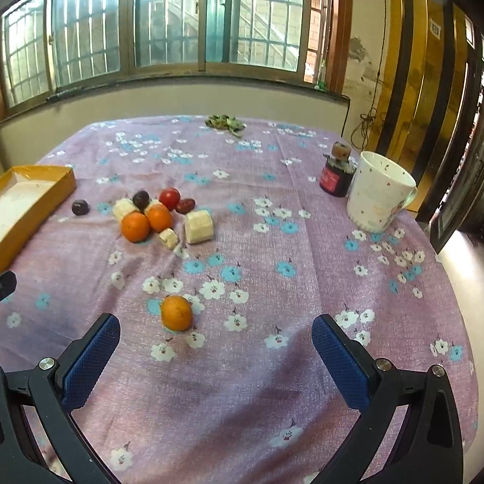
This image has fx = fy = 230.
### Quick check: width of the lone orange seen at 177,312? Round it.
About 3 centimetres.

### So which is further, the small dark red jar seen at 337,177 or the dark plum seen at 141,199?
The small dark red jar.

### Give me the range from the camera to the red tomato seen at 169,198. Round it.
About 30 centimetres.

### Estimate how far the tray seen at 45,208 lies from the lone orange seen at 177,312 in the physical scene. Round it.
About 29 centimetres.

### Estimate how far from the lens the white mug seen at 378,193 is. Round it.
About 25 centimetres.

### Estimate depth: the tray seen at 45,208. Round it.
About 29 centimetres.

